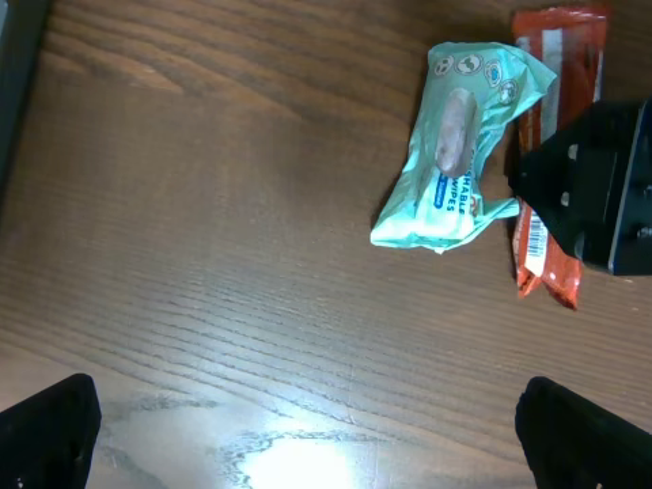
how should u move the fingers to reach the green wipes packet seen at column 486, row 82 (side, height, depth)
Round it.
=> Right 0.09 meters; up 0.05 meters; forward 0.17 meters.
